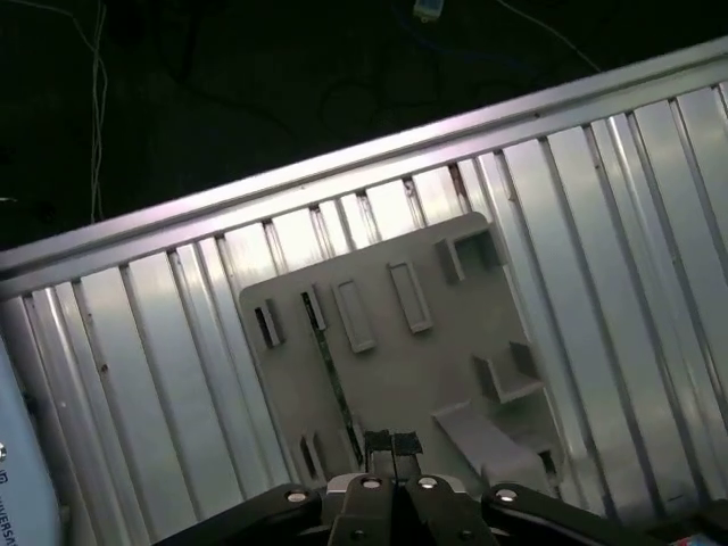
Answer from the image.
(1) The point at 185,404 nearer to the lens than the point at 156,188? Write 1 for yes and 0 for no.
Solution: 1
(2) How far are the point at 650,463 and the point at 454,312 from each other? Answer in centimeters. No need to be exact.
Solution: 21 centimetres.
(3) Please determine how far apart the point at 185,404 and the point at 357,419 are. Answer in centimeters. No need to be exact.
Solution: 14 centimetres.
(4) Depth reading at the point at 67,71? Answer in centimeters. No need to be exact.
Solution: 117 centimetres.
